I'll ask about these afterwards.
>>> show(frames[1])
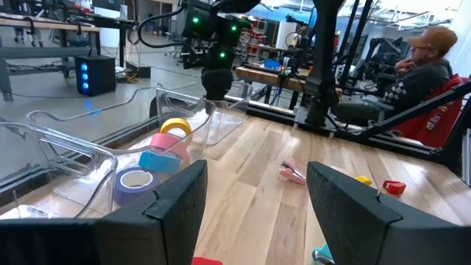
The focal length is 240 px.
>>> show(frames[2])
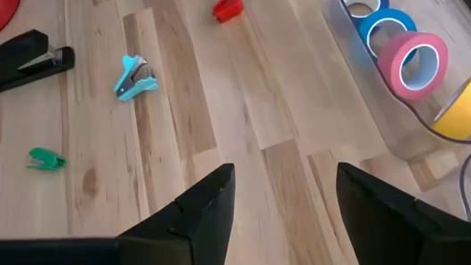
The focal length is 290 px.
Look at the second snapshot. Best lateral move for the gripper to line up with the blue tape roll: right.
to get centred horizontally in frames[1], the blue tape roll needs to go right.
